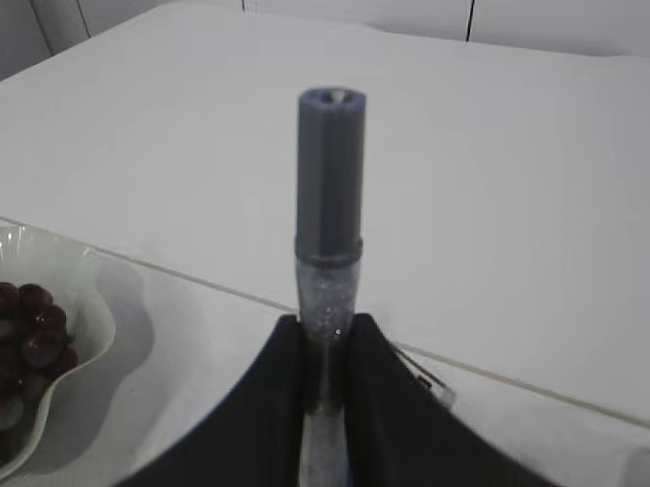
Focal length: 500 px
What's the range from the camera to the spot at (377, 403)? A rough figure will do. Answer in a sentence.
That's 8 centimeters.
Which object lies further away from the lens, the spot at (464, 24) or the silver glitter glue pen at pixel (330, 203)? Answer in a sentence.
The spot at (464, 24) is farther.
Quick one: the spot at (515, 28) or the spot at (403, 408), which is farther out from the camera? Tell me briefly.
The spot at (515, 28).
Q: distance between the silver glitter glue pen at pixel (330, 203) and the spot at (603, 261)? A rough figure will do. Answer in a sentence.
That's roughly 37 centimeters.
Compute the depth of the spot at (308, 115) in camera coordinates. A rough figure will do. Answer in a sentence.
That's 8 centimeters.
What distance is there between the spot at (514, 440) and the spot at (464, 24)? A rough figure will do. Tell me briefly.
Roughly 65 centimeters.
